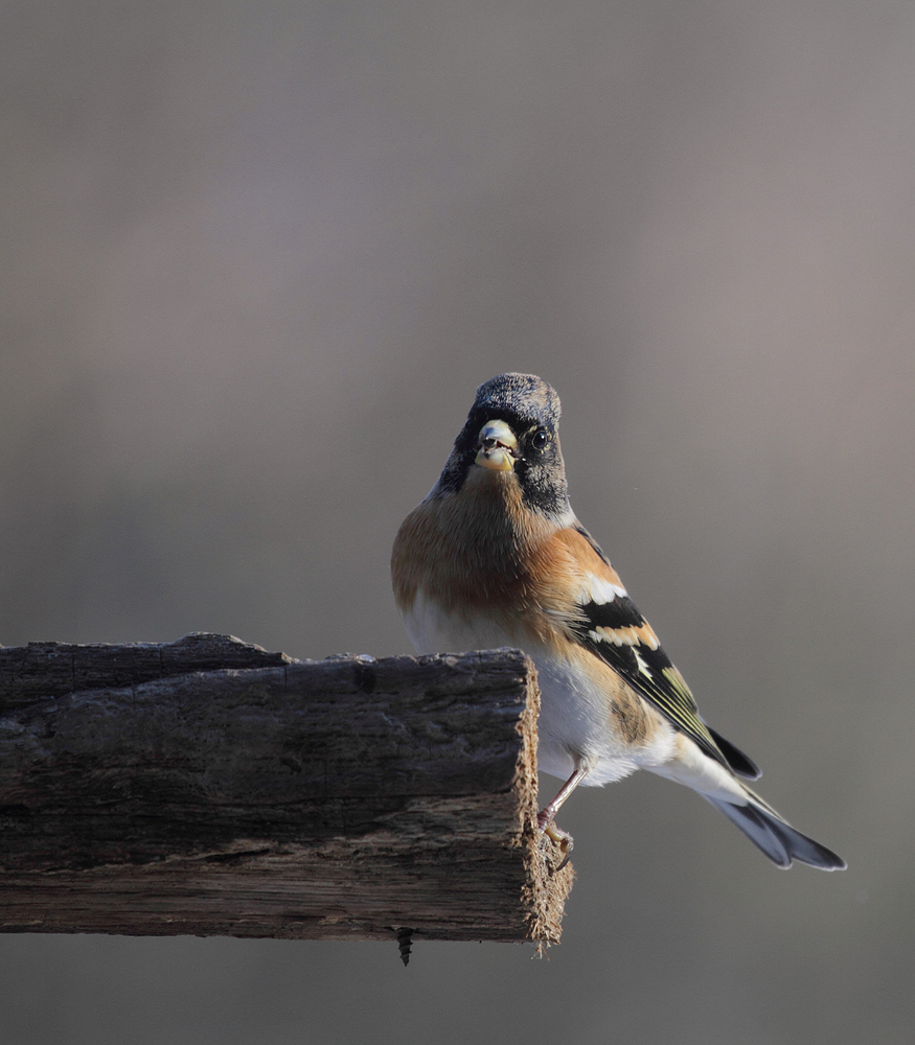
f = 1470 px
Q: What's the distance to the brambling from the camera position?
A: about 31.6 centimeters
